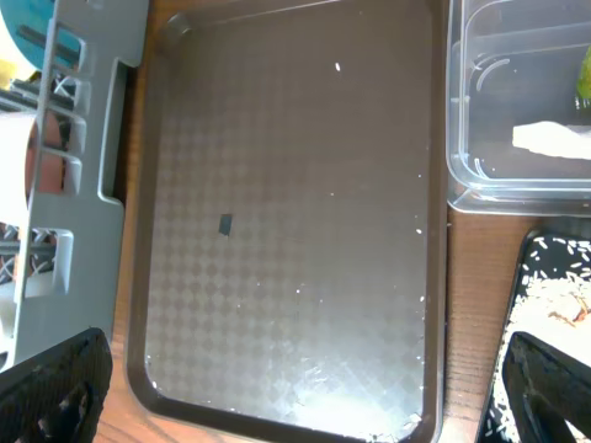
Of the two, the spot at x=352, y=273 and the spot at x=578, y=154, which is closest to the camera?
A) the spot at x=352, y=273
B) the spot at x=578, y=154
B) the spot at x=578, y=154
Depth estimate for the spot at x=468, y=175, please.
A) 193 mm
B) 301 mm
B) 301 mm
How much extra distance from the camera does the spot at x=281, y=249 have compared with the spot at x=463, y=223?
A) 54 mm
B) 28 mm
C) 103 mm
A) 54 mm
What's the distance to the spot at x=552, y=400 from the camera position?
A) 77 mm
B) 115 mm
A) 77 mm
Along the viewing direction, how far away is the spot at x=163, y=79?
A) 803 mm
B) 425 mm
B) 425 mm
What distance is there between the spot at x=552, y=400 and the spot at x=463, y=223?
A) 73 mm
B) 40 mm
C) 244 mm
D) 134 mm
C) 244 mm
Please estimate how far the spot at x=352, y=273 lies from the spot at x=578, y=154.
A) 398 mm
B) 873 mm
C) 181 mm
C) 181 mm
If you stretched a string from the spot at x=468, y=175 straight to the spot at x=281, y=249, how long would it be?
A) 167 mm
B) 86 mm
A) 167 mm
